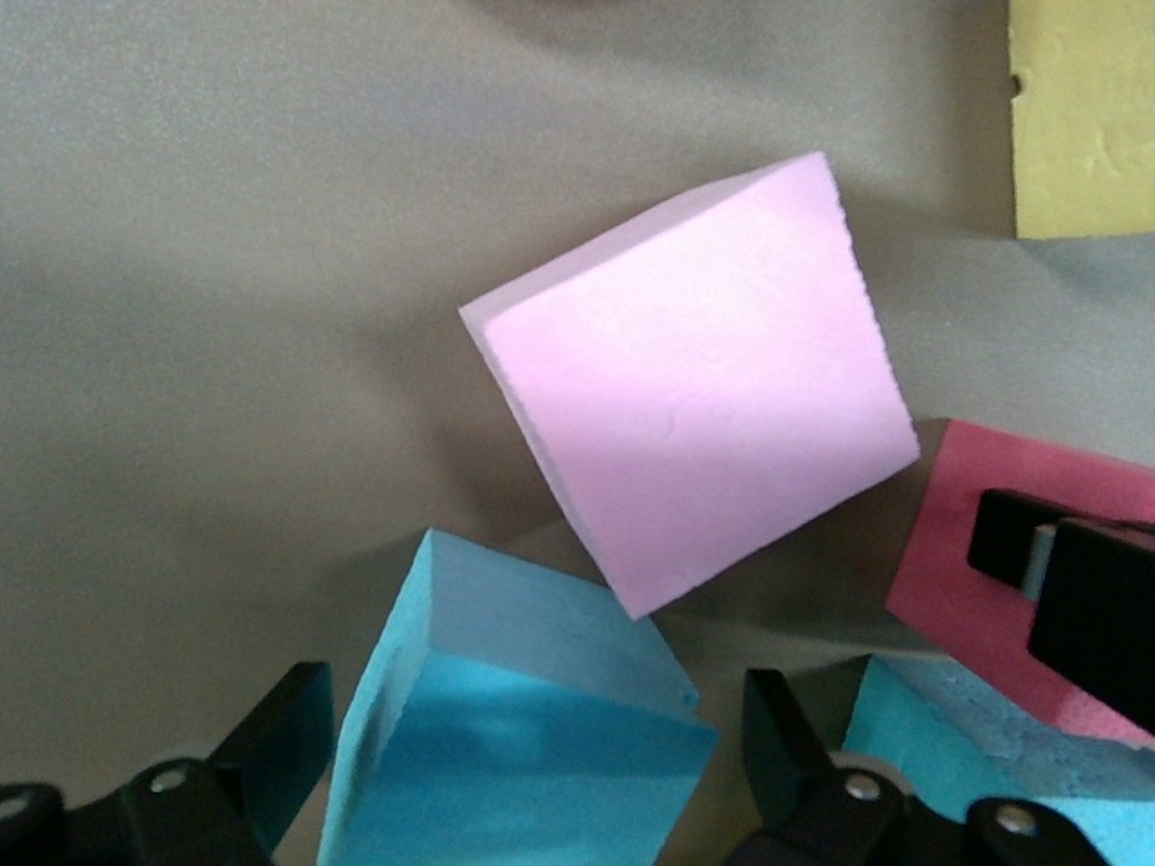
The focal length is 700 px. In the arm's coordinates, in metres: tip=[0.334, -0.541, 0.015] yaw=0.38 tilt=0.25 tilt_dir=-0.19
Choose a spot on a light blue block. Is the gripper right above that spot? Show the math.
Light blue block: at (518, 729)
Where the gripper would land: (539, 705)
Offset right in the picture ≈ -0.009 m
Offset up in the picture ≈ 0.019 m (as if seen from straight overhead; perspective puts the point's pixel below the landing spot)
Picture right, in the arm's axes = (cos(yaw), sin(yaw)) = (cos(0.38), sin(0.38)) = (0.929, 0.371)
Picture up, in the arm's axes = (-sin(yaw), cos(yaw)) = (-0.371, 0.929)
Move = offset right · picture right + offset up · picture up = -0.009 · (0.929, 0.371) + 0.019 · (-0.371, 0.929) = (-0.015, 0.014) m
Goal = tip + move = (0.334, -0.541) + (-0.015, 0.014) = (0.319, -0.527) m
Distance to move = √((-0.015)² + 0.014²) = 0.021 m
Lined up (within 0.02 m)? 0.021 ≥ 0.02, so no
